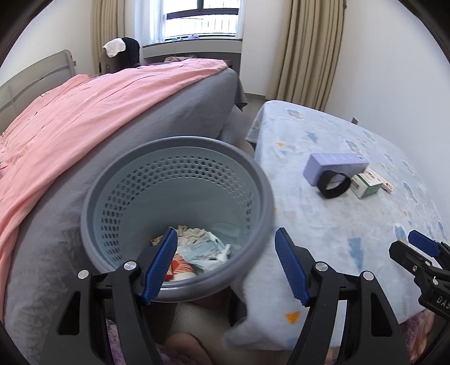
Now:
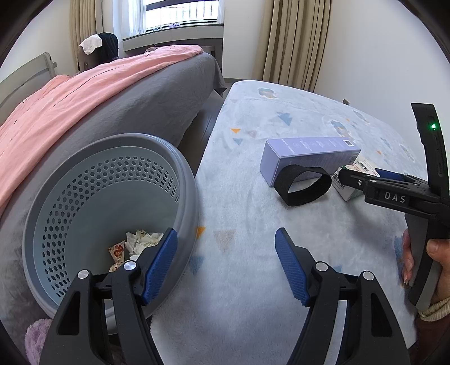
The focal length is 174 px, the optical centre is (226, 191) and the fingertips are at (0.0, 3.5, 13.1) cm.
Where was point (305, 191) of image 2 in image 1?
[335, 189]
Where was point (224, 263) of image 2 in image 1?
[292, 231]
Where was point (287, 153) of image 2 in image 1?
[325, 162]
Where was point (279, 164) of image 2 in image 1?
[320, 170]
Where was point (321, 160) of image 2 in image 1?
[343, 168]
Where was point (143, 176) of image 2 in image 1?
[202, 174]
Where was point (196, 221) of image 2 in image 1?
[273, 203]
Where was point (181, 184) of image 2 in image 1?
[260, 178]
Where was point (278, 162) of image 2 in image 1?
[320, 168]
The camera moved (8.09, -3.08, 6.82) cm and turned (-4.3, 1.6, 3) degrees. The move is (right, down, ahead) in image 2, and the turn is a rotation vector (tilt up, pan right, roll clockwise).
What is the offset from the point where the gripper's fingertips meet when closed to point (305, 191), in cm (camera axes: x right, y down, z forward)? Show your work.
Match in image 1: (335, 189)
Lens distortion: too large to triangulate
Estimated depth ≈ 18.4 cm
Right of the camera ≈ 9.1 cm
Down from the camera ≈ -0.1 cm
From the fingertips = (right, down, depth) - fingertips = (9.1, -0.1, 18.4) - (0.0, 3.5, 13.1) = (9.1, -3.6, 5.3) cm
If I closed now, would that point be between the fingertips? no
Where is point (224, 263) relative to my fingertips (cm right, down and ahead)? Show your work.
Match in image 1: (292, 231)
Lens distortion: too large to triangulate
Estimated depth ≈ 13.6 cm
Right of the camera ≈ -0.2 cm
Down from the camera ≈ 6.0 cm
From the fingertips = (right, down, depth) - fingertips = (-0.2, 6.0, 13.6) - (0.0, 3.5, 13.1) = (-0.2, 2.5, 0.5) cm
If I closed now, would that point be between the fingertips? no
